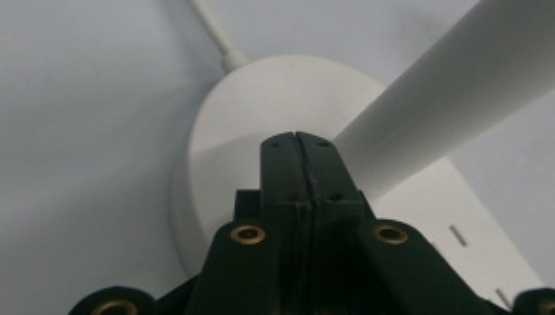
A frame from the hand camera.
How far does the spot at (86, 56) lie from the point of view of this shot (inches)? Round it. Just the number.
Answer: 6
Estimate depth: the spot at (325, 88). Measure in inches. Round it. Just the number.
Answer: 6
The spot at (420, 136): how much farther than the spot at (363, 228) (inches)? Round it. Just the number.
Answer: 1
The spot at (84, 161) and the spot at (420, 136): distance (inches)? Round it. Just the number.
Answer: 4
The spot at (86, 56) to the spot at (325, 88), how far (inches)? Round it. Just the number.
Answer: 4
